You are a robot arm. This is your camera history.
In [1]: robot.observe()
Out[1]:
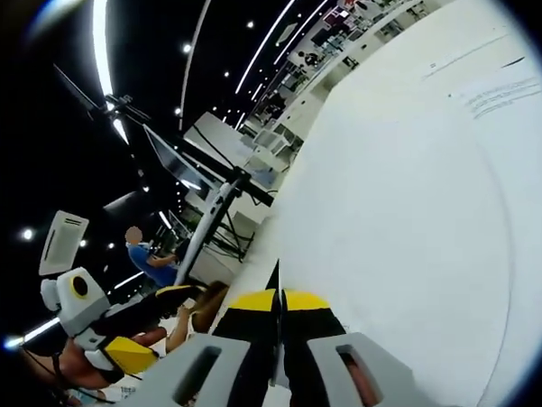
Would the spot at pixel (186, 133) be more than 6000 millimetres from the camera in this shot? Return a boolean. False
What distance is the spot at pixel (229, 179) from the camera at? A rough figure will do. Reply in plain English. In this image, the depth of the spot at pixel (229, 179) is roughly 553 millimetres.
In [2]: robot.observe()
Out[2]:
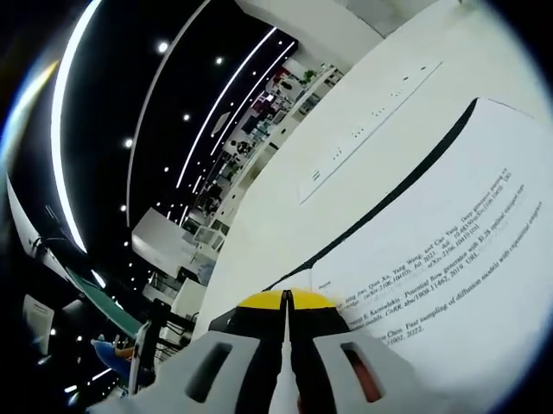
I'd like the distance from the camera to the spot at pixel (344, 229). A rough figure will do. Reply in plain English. The spot at pixel (344, 229) appears at a camera distance of 161 millimetres.
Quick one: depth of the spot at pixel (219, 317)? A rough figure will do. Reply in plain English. In this image, the depth of the spot at pixel (219, 317) is roughly 301 millimetres.
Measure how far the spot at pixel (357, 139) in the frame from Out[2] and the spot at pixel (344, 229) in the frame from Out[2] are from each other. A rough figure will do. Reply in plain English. In the real scene, the spot at pixel (357, 139) in the frame from Out[2] and the spot at pixel (344, 229) in the frame from Out[2] are separated by 146 millimetres, point to point.
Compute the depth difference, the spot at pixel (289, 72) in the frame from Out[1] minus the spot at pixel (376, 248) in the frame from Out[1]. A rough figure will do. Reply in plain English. Behind the spot at pixel (376, 248) in the frame from Out[1], at a greater camera distance, sits the spot at pixel (289, 72) in the frame from Out[1], by 4405 millimetres.
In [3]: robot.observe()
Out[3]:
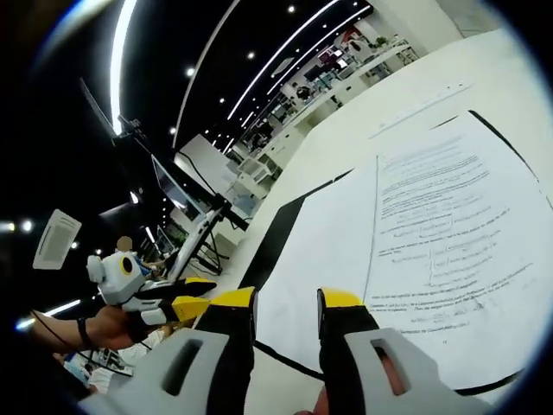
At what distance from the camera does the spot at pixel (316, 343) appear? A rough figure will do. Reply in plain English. The distance from the camera to the spot at pixel (316, 343) is 135 millimetres.
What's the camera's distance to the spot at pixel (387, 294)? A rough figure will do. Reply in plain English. Looking through the camera, the spot at pixel (387, 294) is about 119 millimetres away.
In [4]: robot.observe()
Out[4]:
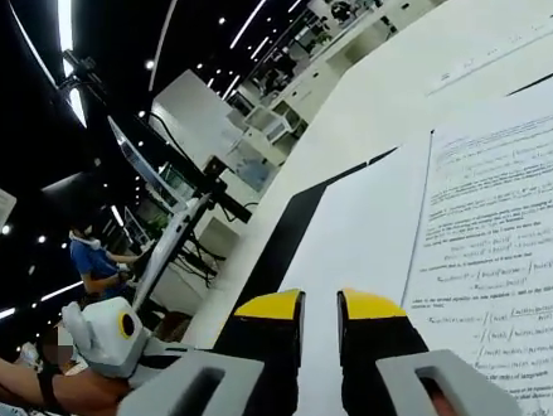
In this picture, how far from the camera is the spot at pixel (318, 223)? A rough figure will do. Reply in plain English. In camera coordinates, the spot at pixel (318, 223) has a depth of 338 millimetres.
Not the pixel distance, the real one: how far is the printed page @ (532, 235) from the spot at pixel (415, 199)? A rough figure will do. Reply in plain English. Taking depth into account, the printed page @ (532, 235) and the spot at pixel (415, 199) are 116 millimetres apart.
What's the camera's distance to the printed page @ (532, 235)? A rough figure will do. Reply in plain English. From the lens, the printed page @ (532, 235) is about 95 millimetres away.
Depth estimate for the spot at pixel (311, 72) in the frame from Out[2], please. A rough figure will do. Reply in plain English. The z-distance from the camera to the spot at pixel (311, 72) in the frame from Out[2] is 4099 millimetres.
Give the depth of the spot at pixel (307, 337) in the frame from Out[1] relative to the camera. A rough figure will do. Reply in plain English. The image puts the spot at pixel (307, 337) in the frame from Out[1] at a depth of 60 millimetres.
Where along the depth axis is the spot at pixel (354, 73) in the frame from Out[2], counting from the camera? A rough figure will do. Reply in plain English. The range from the camera to the spot at pixel (354, 73) in the frame from Out[2] is 531 millimetres.
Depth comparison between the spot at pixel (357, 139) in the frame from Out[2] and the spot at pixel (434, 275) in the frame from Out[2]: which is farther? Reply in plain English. Between the spot at pixel (357, 139) in the frame from Out[2] and the spot at pixel (434, 275) in the frame from Out[2], the one lying at greater depth is the spot at pixel (357, 139) in the frame from Out[2].
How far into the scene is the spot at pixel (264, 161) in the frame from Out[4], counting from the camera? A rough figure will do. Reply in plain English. The image puts the spot at pixel (264, 161) in the frame from Out[4] at a depth of 4122 millimetres.
